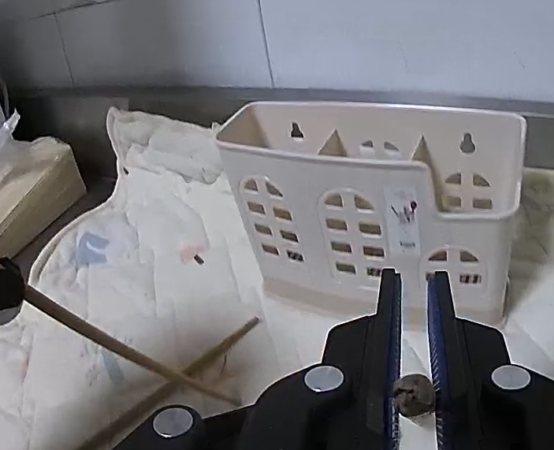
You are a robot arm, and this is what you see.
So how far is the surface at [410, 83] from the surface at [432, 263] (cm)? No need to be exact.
17
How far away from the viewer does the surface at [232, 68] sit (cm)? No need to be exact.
46
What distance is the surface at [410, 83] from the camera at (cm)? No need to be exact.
38
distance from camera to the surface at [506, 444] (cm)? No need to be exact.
7
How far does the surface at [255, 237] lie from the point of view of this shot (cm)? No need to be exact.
36
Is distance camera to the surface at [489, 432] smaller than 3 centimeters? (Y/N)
N
